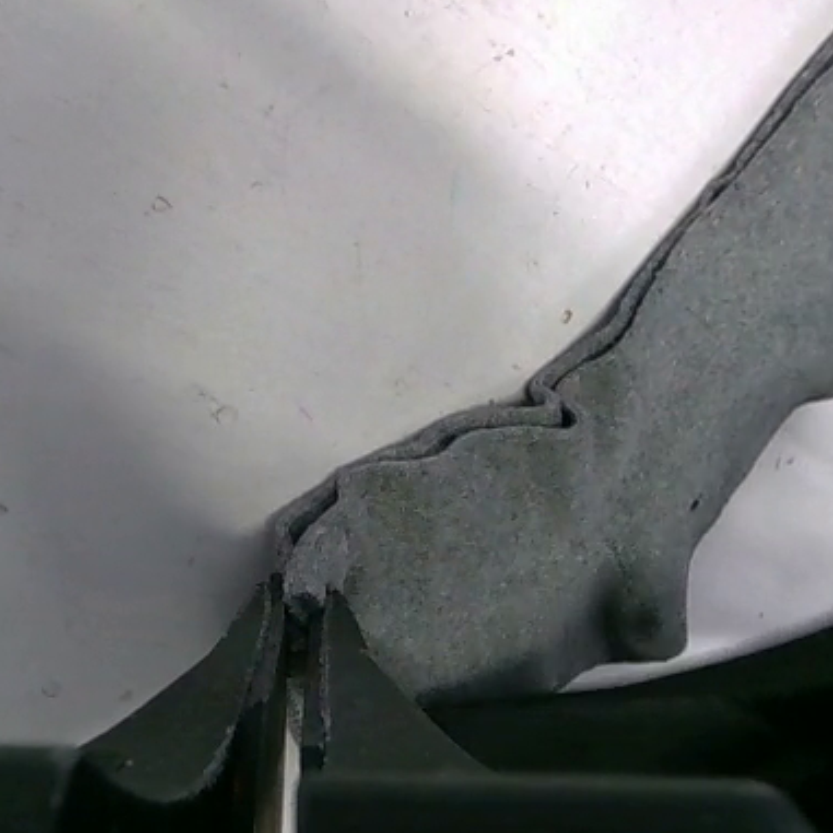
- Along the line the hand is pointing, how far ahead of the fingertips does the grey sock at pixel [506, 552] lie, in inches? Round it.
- Estimated 1 in.
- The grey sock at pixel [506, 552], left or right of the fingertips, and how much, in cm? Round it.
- I'd say 4 cm right.
